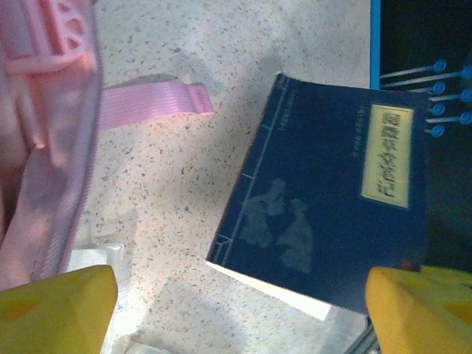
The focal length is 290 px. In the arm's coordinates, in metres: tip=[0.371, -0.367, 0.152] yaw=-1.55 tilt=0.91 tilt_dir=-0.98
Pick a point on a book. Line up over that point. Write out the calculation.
Book: at (332, 214)
Going straight down, the gripper lands at: (89, 224)
Offset right in the image ≈ 0.118 m
Offset up in the image ≈ 0.006 m
Image right, in the arm's axes = (cos(yaw), sin(yaw)) = (cos(-1.55), sin(-1.55)) = (0.021, -1.000)
Image up, in the arm's axes = (-sin(yaw), cos(yaw)) = (1.000, 0.021)
Move = offset right × image right + offset up × image up = 0.118 × (0.021, -1.000) + 0.006 × (1.000, 0.021) = (0.008, -0.118) m
Goal = tip + move = (0.371, -0.367) + (0.008, -0.118) = (0.379, -0.485) m
Distance to move = √(0.008² + (-0.118)²) = 0.118 m
Lined up before the move (within 0.02 m)? 0.118 ≥ 0.02, so no
